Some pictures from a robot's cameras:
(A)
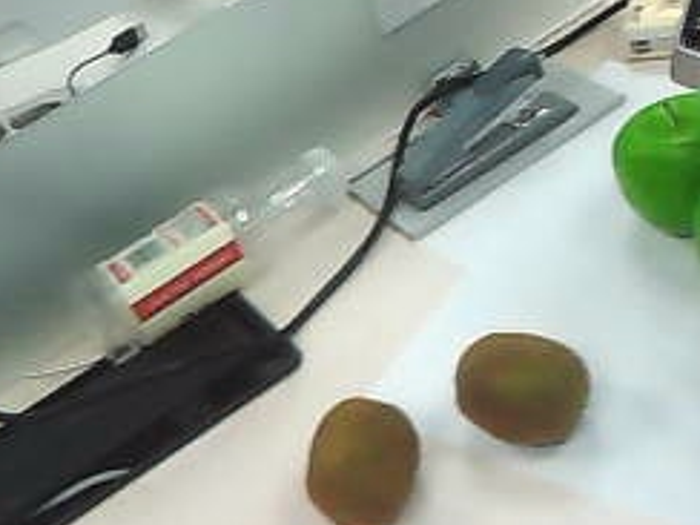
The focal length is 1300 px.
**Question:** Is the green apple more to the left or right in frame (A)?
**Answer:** right

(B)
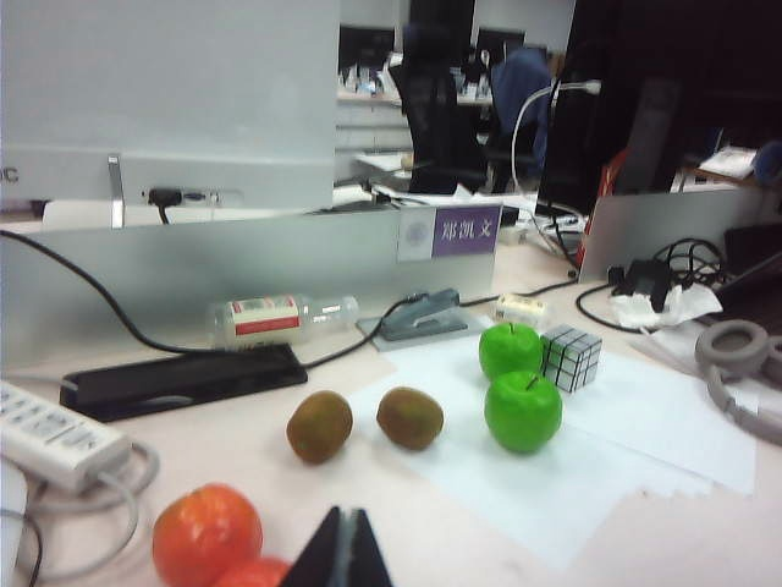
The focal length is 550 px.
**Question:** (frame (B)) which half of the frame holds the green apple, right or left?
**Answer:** right

